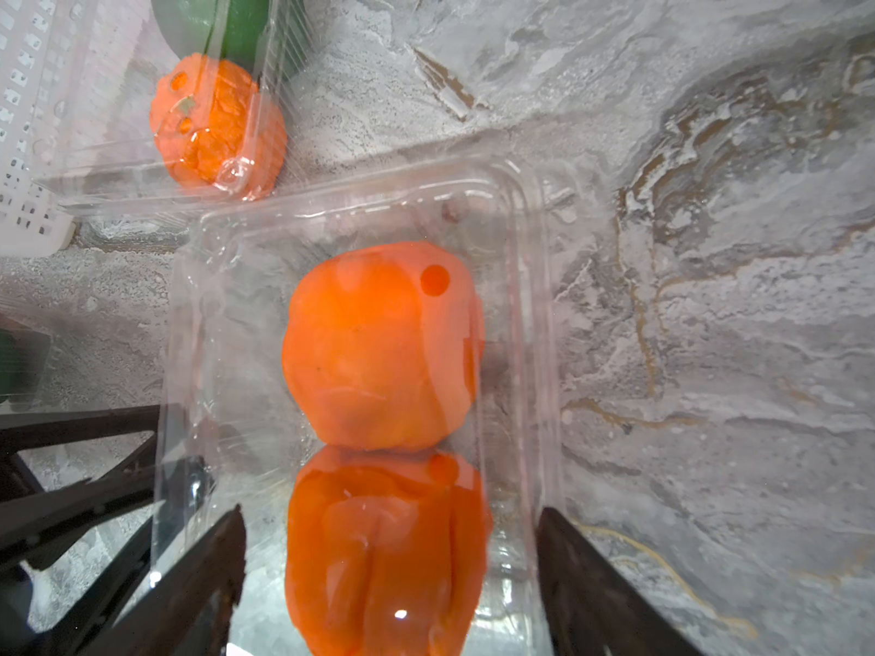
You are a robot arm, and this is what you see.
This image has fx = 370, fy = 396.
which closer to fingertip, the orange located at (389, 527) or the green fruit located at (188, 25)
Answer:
The orange
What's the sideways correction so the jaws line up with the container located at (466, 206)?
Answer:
Right by 3.8 cm
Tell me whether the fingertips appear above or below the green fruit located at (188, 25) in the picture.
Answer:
Below
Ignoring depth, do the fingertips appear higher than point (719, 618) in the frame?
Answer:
Yes
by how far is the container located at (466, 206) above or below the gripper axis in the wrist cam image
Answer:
Up by 5.5 cm
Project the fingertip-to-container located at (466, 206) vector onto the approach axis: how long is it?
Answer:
11.9 cm
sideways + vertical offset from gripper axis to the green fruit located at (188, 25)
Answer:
Left by 9.7 cm, up by 12.8 cm
